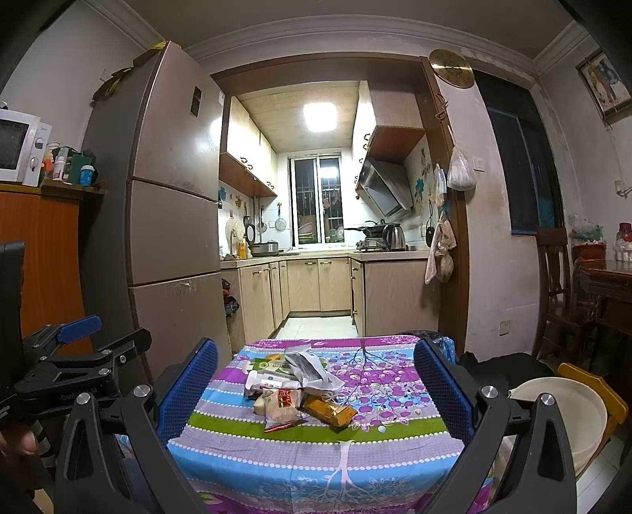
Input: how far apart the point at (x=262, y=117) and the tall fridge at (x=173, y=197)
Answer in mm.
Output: roughly 2017 millimeters
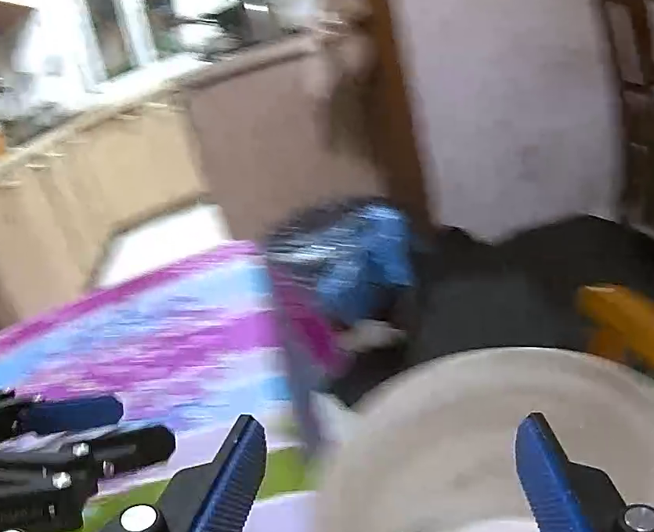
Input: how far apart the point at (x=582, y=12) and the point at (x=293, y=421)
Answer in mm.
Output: roughly 1342 millimeters
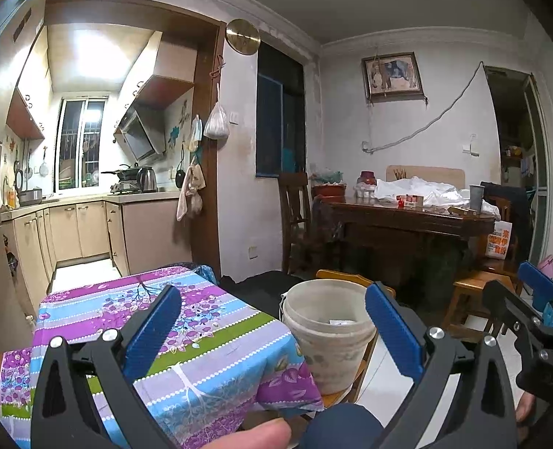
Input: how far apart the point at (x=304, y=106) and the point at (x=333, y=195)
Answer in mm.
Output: roughly 1061 millimeters
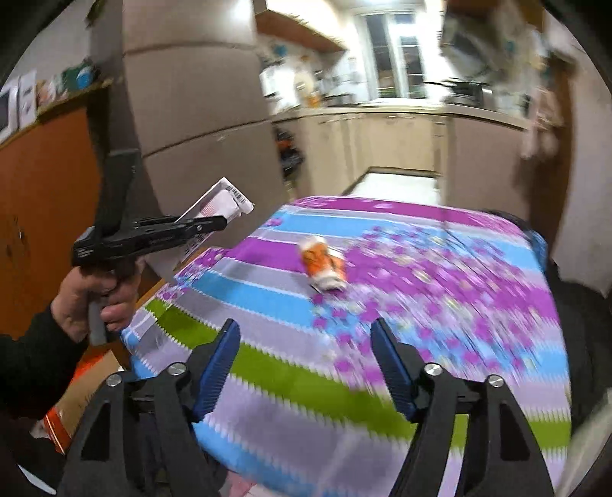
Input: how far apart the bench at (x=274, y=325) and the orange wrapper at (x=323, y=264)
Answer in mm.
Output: roughly 103 millimeters
